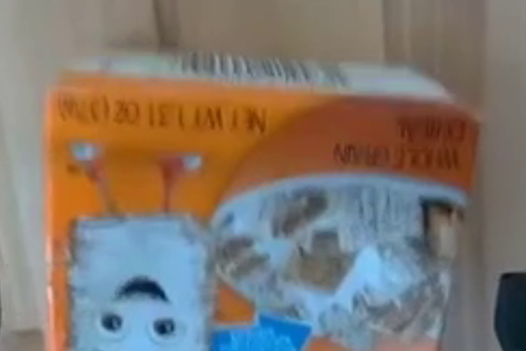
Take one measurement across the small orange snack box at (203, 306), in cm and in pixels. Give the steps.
Physical span ≈ 7.2 cm
Opposite edges: (50, 306), (444, 306)
Apparent span = 444 − 50 = 394 px
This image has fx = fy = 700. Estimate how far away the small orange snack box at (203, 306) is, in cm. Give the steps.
Distance = focal length × physical span / apparent span = 700 × 7.2 / 394 = 12.8 cm
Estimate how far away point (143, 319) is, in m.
0.131
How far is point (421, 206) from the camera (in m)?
0.121
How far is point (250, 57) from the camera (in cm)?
15.4
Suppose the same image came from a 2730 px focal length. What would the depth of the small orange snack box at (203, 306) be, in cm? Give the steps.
Distance = focal length × physical span / apparent span = 2730 × 7.2 / 394 = 49.9 cm
